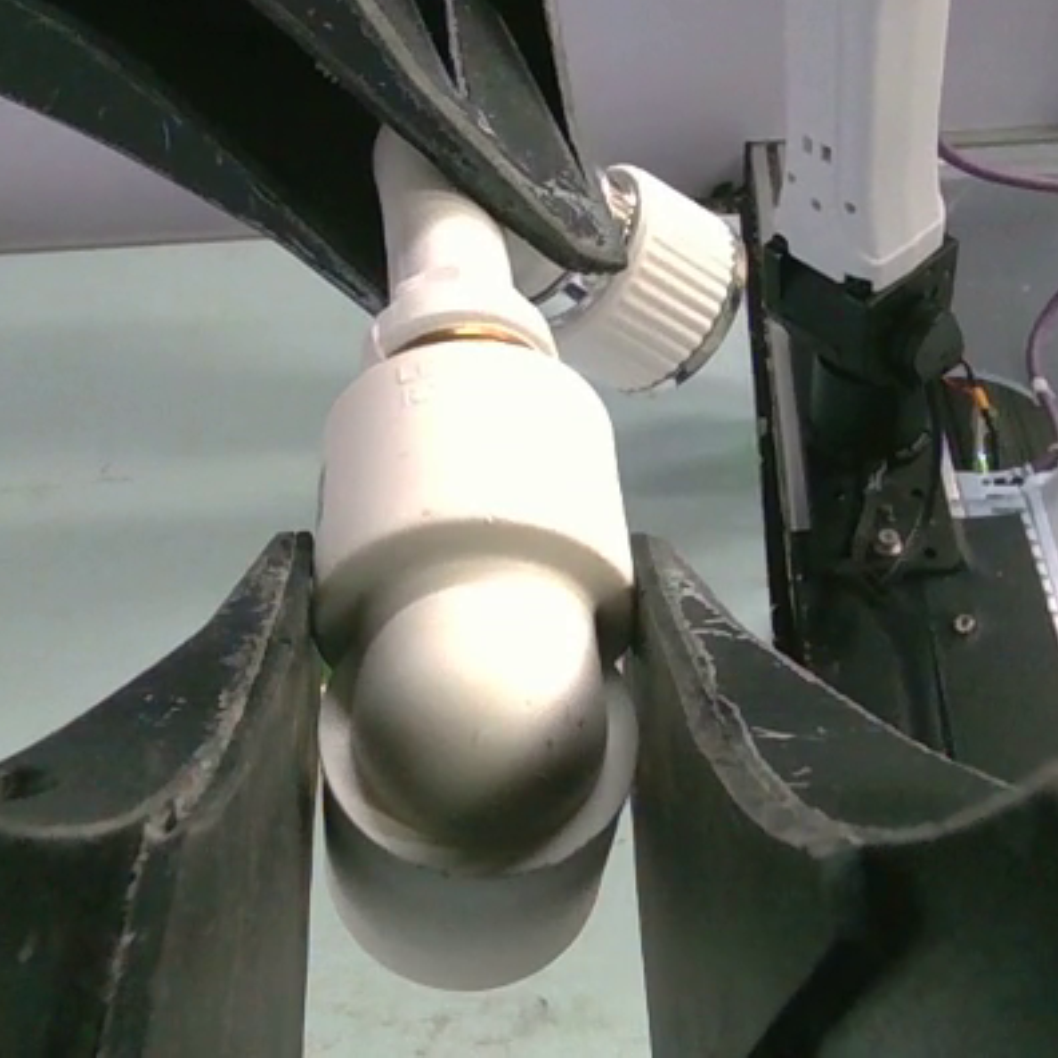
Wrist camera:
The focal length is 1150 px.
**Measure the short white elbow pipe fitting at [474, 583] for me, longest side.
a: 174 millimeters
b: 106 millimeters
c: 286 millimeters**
b: 106 millimeters

